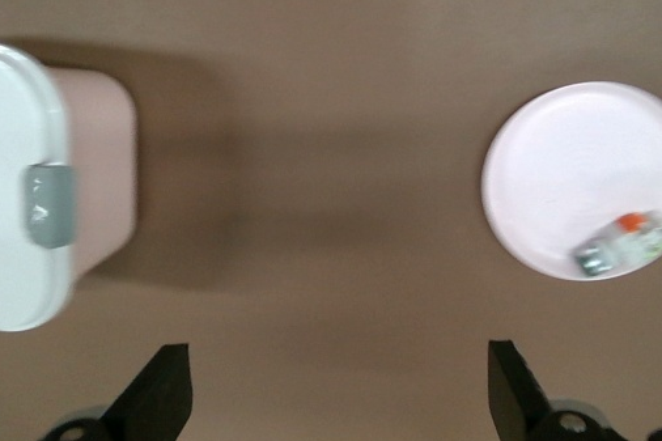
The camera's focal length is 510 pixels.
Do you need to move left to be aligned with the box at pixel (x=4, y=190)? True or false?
True

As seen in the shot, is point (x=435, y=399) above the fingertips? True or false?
False

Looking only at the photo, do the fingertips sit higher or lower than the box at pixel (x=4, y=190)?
Lower

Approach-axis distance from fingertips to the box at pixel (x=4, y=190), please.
0.234 m

